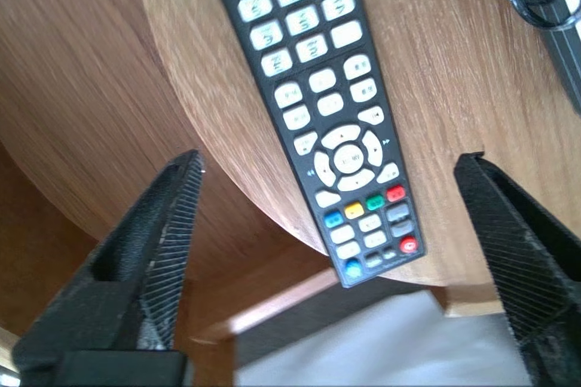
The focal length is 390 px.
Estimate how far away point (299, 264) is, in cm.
28.3
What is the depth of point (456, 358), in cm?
47.5
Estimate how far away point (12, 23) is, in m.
0.24
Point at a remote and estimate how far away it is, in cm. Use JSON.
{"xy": [292, 2], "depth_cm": 15.1}
